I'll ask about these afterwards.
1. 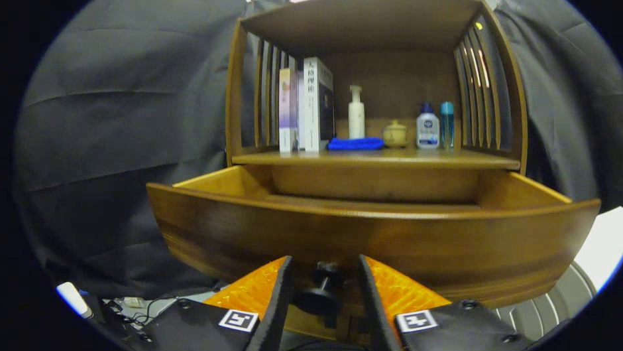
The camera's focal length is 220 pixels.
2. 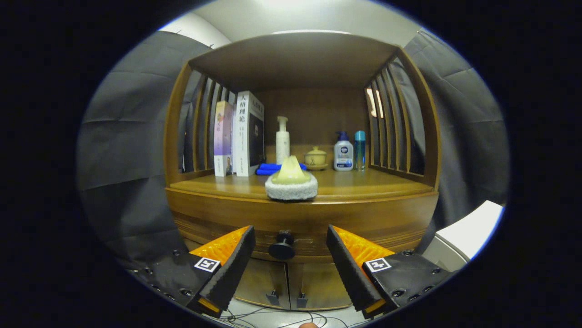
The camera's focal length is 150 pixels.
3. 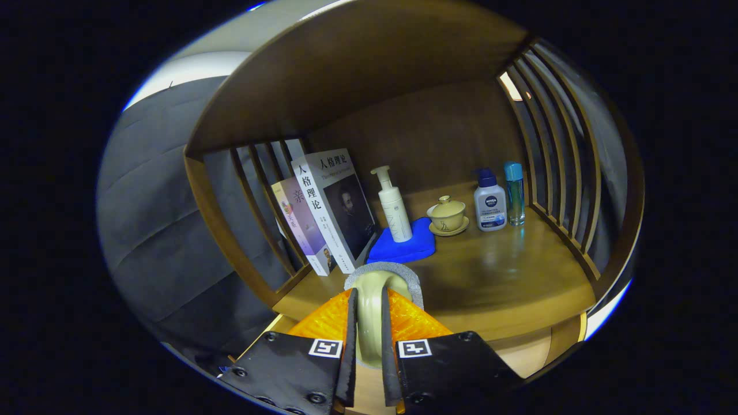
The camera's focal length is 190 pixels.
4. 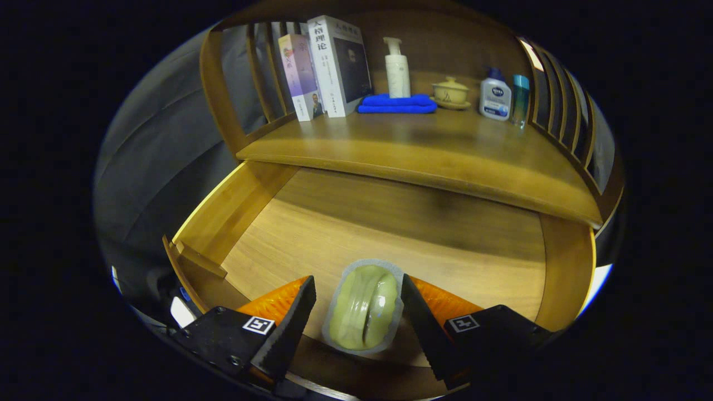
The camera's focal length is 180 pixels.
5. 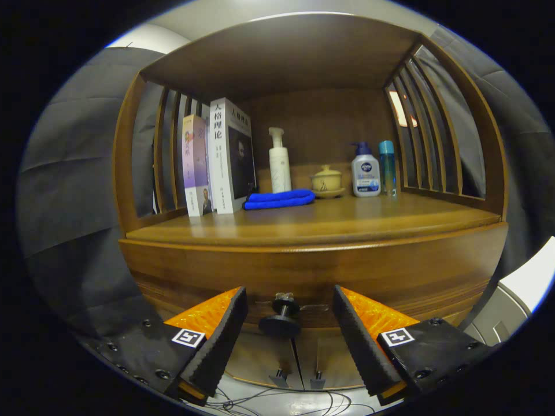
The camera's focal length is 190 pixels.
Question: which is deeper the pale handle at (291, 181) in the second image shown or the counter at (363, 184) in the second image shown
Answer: The counter.

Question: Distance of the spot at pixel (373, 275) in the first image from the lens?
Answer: 11.2 cm.

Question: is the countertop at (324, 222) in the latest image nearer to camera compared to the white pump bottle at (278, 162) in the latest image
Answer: Yep.

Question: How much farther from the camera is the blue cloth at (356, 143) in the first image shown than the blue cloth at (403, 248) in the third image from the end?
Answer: 16.4 cm.

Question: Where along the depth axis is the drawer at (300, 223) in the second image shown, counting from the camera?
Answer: 19.7 cm.

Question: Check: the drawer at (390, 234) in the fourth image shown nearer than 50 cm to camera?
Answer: Yep.

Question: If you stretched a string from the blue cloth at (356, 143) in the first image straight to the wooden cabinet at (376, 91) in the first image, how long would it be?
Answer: 25.2 cm.

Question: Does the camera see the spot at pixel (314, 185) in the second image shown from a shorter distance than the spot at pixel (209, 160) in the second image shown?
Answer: Yep.

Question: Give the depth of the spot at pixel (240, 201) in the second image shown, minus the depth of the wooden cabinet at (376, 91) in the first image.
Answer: -41.0 cm.

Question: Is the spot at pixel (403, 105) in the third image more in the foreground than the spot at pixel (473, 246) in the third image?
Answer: Nope.

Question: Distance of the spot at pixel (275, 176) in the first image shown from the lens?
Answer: 52.2 cm.

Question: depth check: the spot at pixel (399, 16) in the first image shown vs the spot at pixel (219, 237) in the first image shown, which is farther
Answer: The spot at pixel (399, 16) in the first image shown.

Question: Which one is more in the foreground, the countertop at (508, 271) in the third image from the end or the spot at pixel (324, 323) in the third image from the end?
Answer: The spot at pixel (324, 323) in the third image from the end.

